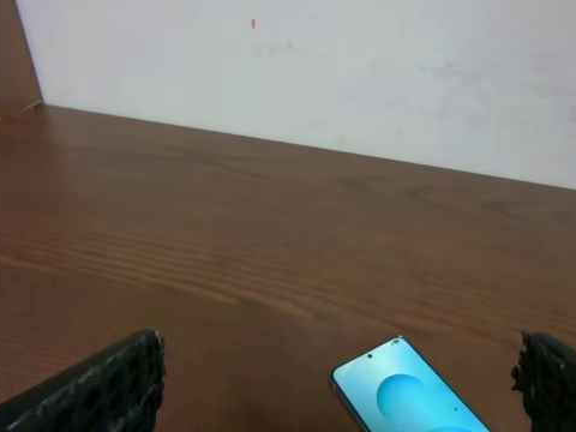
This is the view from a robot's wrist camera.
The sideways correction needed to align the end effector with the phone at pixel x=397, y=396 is 3.9 centimetres to the right.
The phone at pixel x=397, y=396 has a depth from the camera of 25.9 centimetres.
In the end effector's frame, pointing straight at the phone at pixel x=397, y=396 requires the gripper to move down.
